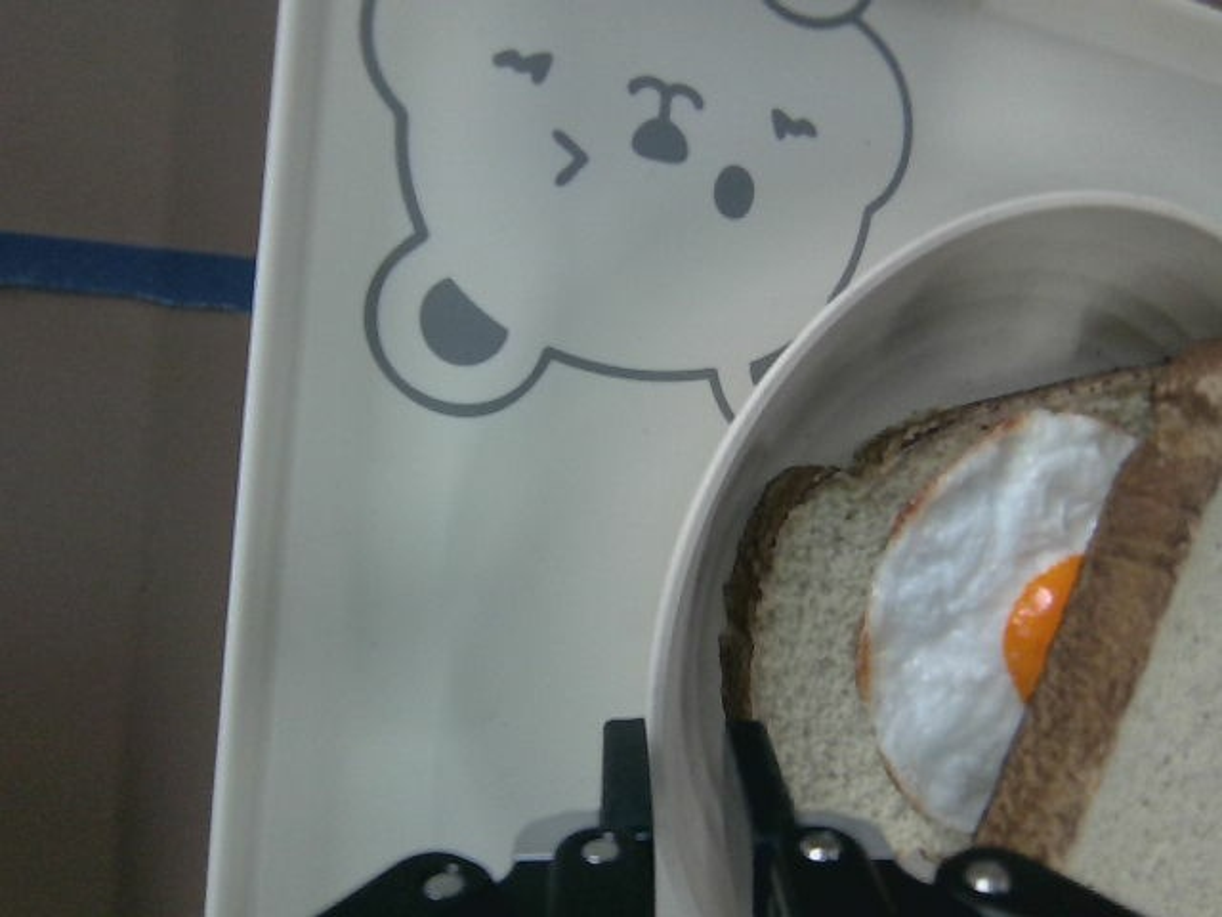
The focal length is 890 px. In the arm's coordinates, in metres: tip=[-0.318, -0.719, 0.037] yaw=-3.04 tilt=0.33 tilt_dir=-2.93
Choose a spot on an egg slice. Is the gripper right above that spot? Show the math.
Egg slice: at (978, 568)
Going straight down, the gripper lands at: (614, 707)
Gap right in the picture ≈ 0.064 m
Gap up in the picture ≈ 0.034 m
Picture right, in the arm's axes = (cos(yaw), sin(yaw)) = (cos(-3.04), sin(-3.04)) = (-0.995, -0.101)
Picture up, in the arm's axes = (-sin(yaw), cos(yaw)) = (0.101, -0.995)
Move = gap right × picture right + gap up × picture up = 0.064 × (-0.995, -0.101) + 0.034 × (0.101, -0.995) = (-0.060, -0.040) m
New position = tip + move = (-0.318, -0.719) + (-0.060, -0.040) = (-0.378, -0.759) m
Distance to move = √((-0.060)² + (-0.040)²) = 0.072 m
Lined up (within 0.02 m)? 0.072 ≥ 0.02, so no
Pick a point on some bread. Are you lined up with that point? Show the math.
Bread: at (812, 545)
Going straight down, the gripper lands at: (614, 707)
Gap right in the picture ≈ 0.032 m
Gap up in the picture ≈ 0.039 m
Picture right, in the arm's axes = (cos(yaw), sin(yaw)) = (cos(-3.04), sin(-3.04)) = (-0.995, -0.101)
Picture up, in the arm's axes = (-sin(yaw), cos(yaw)) = (0.101, -0.995)
Move = gap right × picture right + gap up × picture up = 0.032 × (-0.995, -0.101) + 0.039 × (0.101, -0.995) = (-0.028, -0.042) m
New position = tip + move = (-0.318, -0.719) + (-0.028, -0.042) = (-0.346, -0.761) m
Distance to move = √((-0.028)² + (-0.042)²) = 0.050 m
Lined up (within 0.02 m)? 0.050 ≥ 0.02, so no
